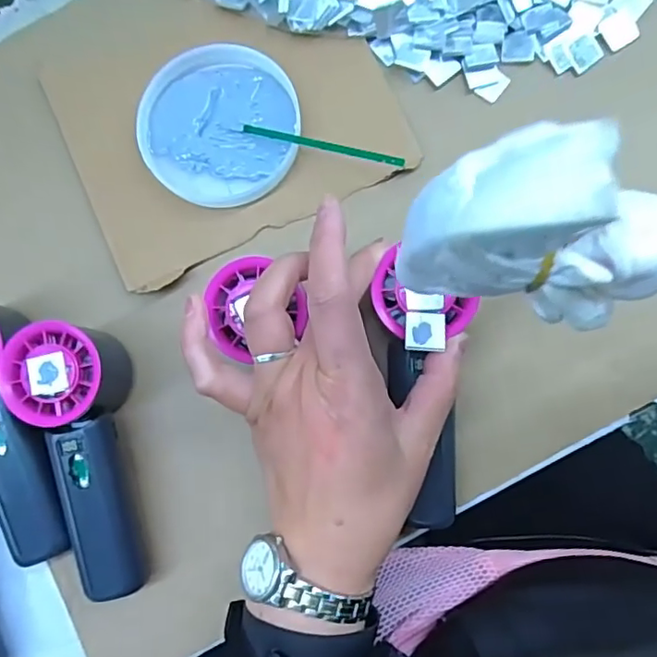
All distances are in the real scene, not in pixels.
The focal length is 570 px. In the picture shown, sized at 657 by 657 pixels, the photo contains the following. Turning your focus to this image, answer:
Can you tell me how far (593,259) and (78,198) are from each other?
32.2 cm

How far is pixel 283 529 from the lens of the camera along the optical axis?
0.881 ft

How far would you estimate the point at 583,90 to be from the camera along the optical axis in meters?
0.364

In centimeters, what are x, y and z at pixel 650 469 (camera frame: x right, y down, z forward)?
(28.8, 12.7, 50.8)

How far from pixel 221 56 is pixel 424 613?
37.0 cm

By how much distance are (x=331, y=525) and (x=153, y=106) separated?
0.276 meters

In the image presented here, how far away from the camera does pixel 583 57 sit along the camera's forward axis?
36.2 centimetres

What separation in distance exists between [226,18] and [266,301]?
23.3cm

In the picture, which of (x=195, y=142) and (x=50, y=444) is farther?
(x=195, y=142)

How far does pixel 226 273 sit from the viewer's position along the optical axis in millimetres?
314

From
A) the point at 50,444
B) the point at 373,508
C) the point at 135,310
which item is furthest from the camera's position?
the point at 135,310

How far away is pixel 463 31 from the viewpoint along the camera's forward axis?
364 mm

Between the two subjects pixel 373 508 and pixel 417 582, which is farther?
pixel 417 582

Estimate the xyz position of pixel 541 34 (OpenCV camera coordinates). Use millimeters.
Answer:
(136, -187, 365)

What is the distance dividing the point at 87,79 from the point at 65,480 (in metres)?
0.259

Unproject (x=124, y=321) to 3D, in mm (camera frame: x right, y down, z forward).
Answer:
(-129, -5, 360)

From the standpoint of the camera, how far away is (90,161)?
37.7 cm

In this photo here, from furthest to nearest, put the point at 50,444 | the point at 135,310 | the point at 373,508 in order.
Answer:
the point at 135,310 > the point at 50,444 > the point at 373,508

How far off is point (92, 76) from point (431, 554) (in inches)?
15.41

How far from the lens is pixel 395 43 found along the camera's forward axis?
0.369 metres

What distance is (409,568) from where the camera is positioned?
1.236ft

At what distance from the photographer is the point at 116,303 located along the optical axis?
14.21 inches

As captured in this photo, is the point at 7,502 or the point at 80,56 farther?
the point at 80,56
